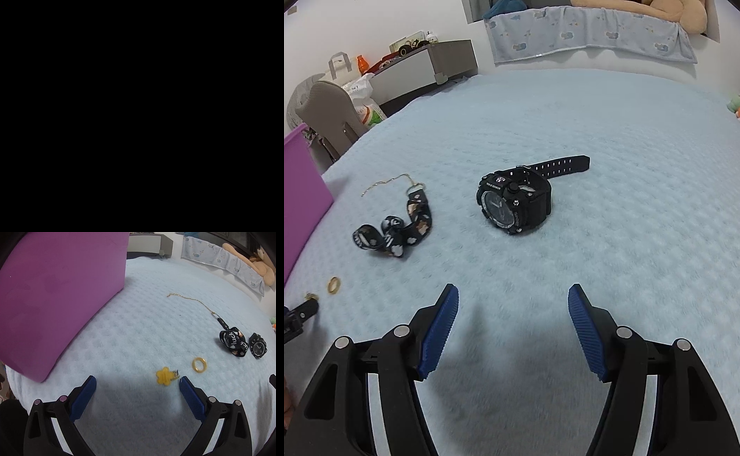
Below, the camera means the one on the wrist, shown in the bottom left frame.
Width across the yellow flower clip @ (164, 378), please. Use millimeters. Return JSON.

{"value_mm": 23}

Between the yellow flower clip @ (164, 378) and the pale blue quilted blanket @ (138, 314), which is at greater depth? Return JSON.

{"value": "pale blue quilted blanket"}

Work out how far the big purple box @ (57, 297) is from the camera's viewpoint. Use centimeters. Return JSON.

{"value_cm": 8.2}

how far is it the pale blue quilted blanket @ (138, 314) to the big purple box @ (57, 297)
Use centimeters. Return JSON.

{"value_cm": 13.4}

